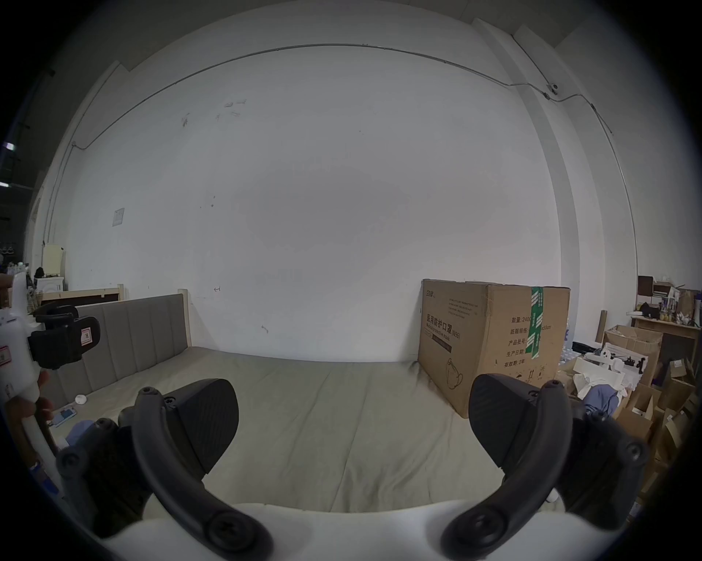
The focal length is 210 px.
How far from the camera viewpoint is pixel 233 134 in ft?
3.672

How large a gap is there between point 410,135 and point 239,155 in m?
1.176

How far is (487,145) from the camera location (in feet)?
3.810

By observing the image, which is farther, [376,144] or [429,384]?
[376,144]

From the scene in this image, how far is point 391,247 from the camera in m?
1.171

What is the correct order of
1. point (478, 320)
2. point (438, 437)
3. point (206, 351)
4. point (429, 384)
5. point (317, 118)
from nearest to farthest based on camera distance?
point (438, 437) → point (478, 320) → point (429, 384) → point (206, 351) → point (317, 118)

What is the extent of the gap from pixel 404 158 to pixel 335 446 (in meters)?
1.487

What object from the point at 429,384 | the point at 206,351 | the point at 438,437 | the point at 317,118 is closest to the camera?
the point at 438,437

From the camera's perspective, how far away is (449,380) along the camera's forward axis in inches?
29.73

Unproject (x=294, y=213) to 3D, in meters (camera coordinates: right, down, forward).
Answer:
(-0.331, -0.398, 1.150)

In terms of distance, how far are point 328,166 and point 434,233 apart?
772 mm

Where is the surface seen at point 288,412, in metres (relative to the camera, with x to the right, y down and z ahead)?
(-0.223, 0.474, 0.632)

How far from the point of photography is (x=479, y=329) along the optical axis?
604mm

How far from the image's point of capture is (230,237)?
114.1 centimetres

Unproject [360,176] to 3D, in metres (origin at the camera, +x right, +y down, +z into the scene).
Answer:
(0.060, -0.628, 1.154)

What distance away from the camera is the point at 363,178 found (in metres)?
1.155

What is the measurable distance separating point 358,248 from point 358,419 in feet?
2.823

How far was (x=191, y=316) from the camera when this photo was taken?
3.743ft

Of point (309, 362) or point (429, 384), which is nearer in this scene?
point (429, 384)

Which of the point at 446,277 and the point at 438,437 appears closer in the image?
the point at 438,437

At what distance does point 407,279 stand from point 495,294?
24.71 inches

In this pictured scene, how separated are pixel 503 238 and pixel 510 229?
0.385 feet

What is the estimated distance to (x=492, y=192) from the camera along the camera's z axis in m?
1.176
